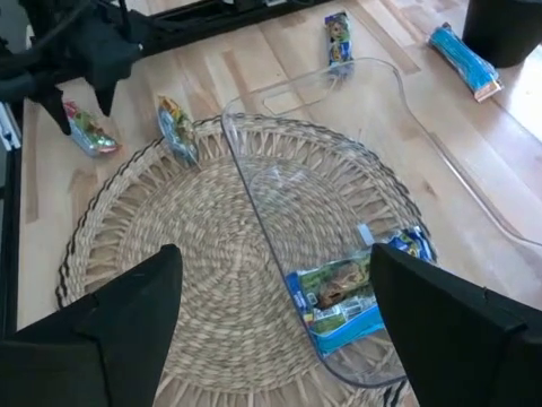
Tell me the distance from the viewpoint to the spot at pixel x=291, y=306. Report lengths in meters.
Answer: Approx. 0.343 m
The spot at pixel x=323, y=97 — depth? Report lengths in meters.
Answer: Approx. 0.484 m
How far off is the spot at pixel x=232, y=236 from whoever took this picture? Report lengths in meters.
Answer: Approx. 0.382 m
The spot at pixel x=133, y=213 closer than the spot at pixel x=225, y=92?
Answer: Yes
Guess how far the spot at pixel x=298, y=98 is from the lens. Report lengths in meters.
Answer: Approx. 0.486 m
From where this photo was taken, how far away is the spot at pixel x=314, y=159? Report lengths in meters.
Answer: Approx. 0.428 m
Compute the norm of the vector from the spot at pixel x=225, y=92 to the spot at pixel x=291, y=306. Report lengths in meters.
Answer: Approx. 0.307 m
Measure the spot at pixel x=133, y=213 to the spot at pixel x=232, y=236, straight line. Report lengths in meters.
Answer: Approx. 0.118 m
